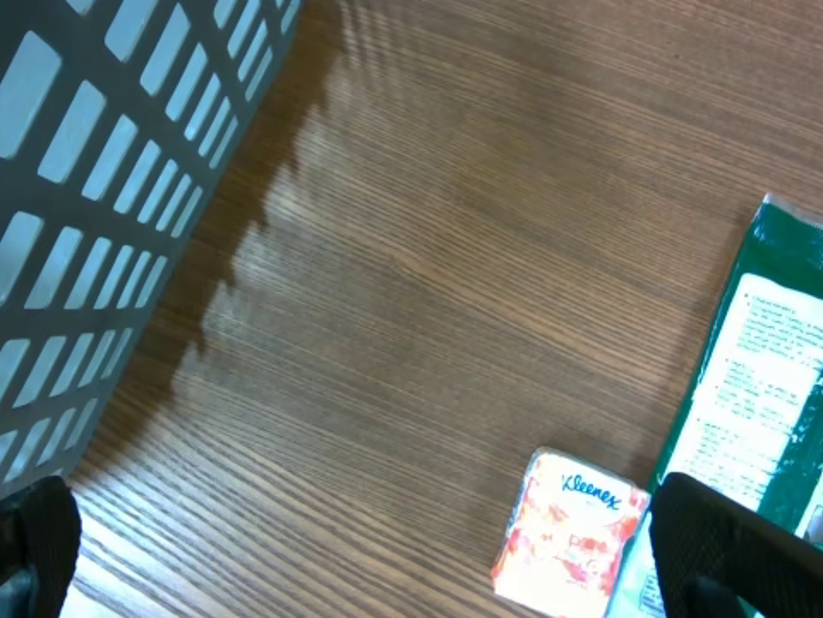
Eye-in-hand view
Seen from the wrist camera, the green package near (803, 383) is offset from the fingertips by 21.8 cm right.
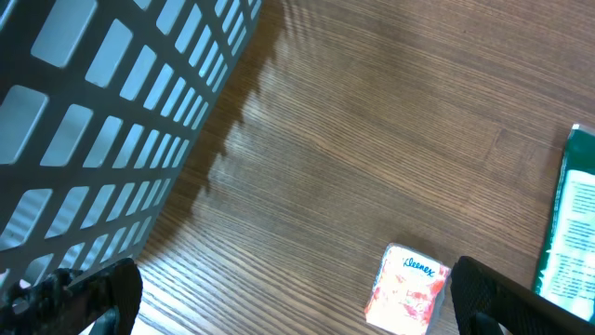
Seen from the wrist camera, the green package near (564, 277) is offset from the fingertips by 23.8 cm right.
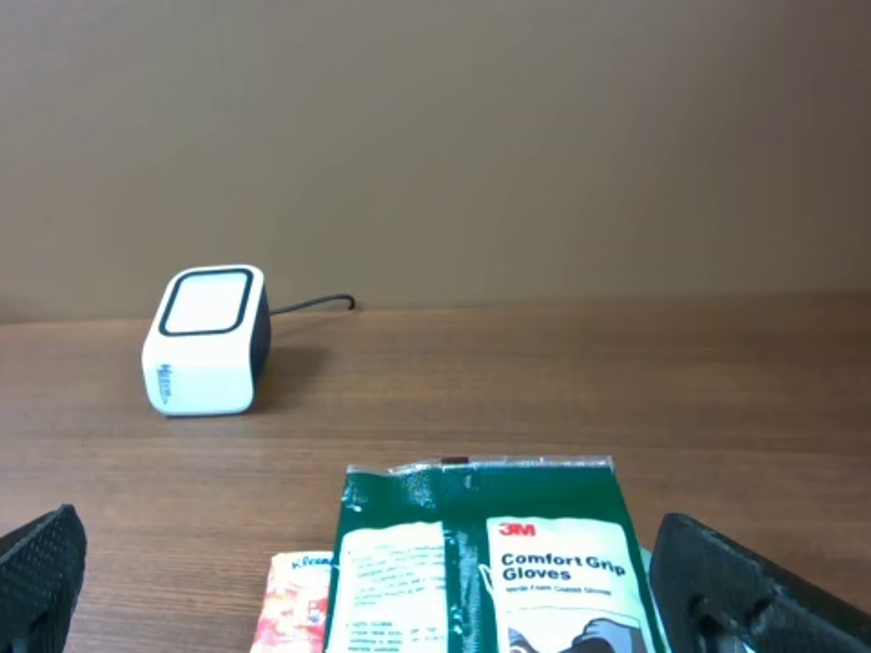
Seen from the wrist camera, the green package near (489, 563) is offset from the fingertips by 5.1 cm right.
